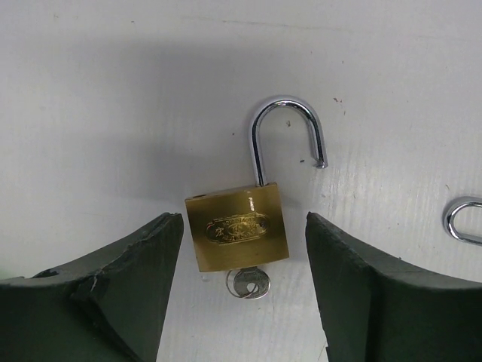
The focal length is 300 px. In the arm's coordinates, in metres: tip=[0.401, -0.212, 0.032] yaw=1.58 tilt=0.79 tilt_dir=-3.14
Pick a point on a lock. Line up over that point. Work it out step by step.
Lock: pixel (236, 224)
Where the gripper would land: (241, 219)
Gap right in the picture ≈ -0.003 m
Gap up in the picture ≈ -0.001 m
Picture right, in the arm's axes = (cos(yaw), sin(yaw)) = (cos(1.58), sin(1.58)) = (-0.009, 1.000)
Picture up, in the arm's axes = (-sin(yaw), cos(yaw)) = (-1.000, -0.009)
Move = gap right · picture right + gap up · picture up = -0.003 · (-0.009, 1.000) + (-0.001) · (-1.000, -0.009) = (0.001, -0.003) m
New position = tip + move = (0.401, -0.212) + (0.001, -0.003) = (0.402, -0.215) m
Length of the move = √(0.001² + (-0.003)²) = 0.003 m
Lined up to begin with (within 0.02 m)? 0.003 < 0.02, so yes
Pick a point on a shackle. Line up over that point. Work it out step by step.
Shackle: pixel (298, 105)
Where the gripper would land: (241, 219)
Gap right in the picture ≈ 0.030 m
Gap up in the picture ≈ 0.059 m
Picture right, in the arm's axes = (cos(yaw), sin(yaw)) = (cos(1.58), sin(1.58)) = (-0.009, 1.000)
Picture up, in the arm's axes = (-sin(yaw), cos(yaw)) = (-1.000, -0.009)
Move = gap right · picture right + gap up · picture up = 0.030 · (-0.009, 1.000) + 0.059 · (-1.000, -0.009) = (-0.059, 0.029) m
New position = tip + move = (0.401, -0.212) + (-0.059, 0.029) = (0.342, -0.183) m
Length of the move = √((-0.059)² + 0.029²) = 0.066 m
Lined up to begin with (within 0.02 m)? 0.066 ≥ 0.02, so no
